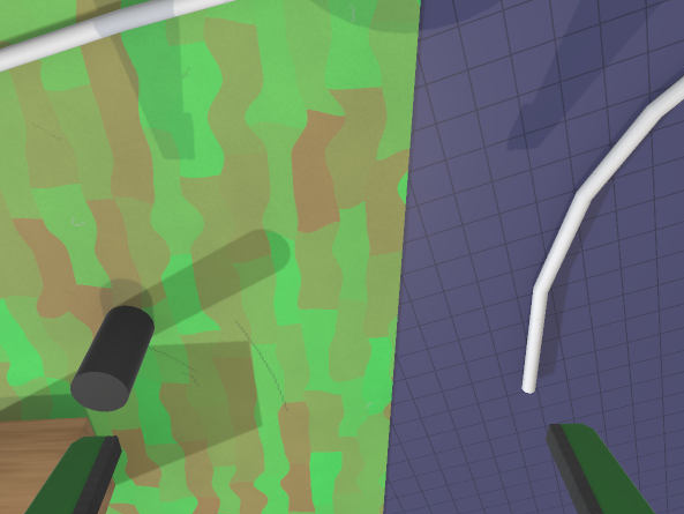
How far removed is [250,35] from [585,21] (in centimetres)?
8.0

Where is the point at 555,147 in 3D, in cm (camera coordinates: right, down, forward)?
(5.8, -3.0, 15.0)

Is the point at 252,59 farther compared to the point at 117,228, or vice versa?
the point at 117,228

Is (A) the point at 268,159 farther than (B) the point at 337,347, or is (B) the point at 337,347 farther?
(B) the point at 337,347

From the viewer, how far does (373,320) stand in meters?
0.18

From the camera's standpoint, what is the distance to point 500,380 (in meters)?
0.20

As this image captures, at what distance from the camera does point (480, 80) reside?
0.14 meters

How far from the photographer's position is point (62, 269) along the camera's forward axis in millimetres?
164

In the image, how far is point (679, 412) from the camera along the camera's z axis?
0.21 metres

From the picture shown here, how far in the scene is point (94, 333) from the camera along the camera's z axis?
17.8cm

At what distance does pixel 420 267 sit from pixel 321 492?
0.376ft

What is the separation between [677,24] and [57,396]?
217 mm

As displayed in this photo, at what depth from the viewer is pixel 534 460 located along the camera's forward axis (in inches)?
8.75

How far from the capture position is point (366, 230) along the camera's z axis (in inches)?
6.33

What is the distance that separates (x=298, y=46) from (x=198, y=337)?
0.10 meters

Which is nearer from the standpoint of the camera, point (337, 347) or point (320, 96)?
point (320, 96)

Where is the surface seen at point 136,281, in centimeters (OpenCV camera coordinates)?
(-6.2, 0.7, 16.8)
